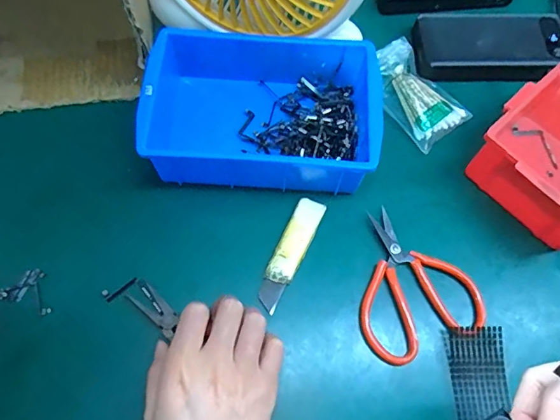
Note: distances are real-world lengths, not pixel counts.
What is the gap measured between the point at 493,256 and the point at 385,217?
0.102 metres

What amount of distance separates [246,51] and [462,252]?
27.2 centimetres

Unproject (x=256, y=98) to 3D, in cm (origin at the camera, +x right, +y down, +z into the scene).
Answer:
(-2.4, -11.2, 46.5)

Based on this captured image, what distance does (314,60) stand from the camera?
0.453 m

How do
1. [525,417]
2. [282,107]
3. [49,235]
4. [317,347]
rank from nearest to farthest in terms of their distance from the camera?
[525,417]
[317,347]
[49,235]
[282,107]

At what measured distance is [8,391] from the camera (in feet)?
1.237

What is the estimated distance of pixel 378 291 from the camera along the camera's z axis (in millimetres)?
391

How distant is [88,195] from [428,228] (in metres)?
0.310

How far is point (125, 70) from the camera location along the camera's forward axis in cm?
46.9

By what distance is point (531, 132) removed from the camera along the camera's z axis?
18.06 inches

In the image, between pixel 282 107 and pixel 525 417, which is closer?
pixel 525 417

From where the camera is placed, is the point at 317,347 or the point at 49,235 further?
the point at 49,235

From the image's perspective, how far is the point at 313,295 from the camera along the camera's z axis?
1.279 feet

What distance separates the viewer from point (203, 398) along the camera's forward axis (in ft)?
0.994

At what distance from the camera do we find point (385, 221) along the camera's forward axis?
1.362 ft

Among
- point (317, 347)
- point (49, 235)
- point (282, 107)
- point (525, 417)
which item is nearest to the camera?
point (525, 417)

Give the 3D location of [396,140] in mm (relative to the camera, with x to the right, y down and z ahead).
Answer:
(111, -67, 445)

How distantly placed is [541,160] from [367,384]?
27.2cm

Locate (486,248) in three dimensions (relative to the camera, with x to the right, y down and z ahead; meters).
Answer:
(0.186, 0.035, 0.417)

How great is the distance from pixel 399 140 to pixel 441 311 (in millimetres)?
164

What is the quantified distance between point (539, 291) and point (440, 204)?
0.362 ft

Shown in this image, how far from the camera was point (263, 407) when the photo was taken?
31.7 cm

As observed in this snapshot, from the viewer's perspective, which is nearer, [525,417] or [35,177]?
[525,417]
